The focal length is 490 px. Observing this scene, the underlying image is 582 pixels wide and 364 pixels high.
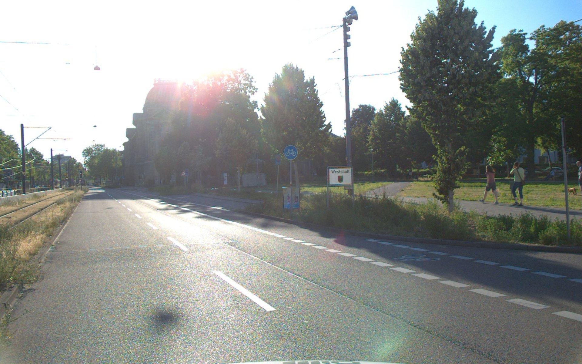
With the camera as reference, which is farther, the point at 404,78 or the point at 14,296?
the point at 404,78

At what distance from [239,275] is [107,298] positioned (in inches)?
92.5

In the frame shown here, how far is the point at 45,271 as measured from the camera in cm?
891

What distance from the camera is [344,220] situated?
50.4 feet

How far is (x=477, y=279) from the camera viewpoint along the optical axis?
25.6 feet

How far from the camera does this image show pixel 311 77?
28.8 metres

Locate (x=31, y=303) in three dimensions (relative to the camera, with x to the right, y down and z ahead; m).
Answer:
(-3.57, 1.60, 6.61)

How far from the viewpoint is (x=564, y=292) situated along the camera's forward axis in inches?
269

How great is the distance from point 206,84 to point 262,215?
183 ft

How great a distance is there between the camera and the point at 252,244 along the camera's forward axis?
12.5m

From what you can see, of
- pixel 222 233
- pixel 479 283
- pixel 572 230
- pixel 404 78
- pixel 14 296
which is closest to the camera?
pixel 14 296

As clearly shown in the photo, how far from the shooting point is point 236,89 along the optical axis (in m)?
74.9

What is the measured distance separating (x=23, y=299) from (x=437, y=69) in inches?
495

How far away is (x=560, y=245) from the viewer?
11.0 metres

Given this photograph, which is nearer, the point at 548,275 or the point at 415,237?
the point at 548,275

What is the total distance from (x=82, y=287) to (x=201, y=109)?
226ft

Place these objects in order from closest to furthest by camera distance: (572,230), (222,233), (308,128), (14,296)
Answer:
(14,296) < (572,230) < (222,233) < (308,128)

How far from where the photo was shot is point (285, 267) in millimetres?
9279

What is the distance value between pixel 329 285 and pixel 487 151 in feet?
200

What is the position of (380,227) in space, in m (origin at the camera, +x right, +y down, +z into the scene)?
(2.60, 1.42, 14.95)

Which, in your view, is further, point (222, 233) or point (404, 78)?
point (404, 78)

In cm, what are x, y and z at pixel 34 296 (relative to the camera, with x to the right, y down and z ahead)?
(-375, 160, 702)

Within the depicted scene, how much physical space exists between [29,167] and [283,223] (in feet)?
126
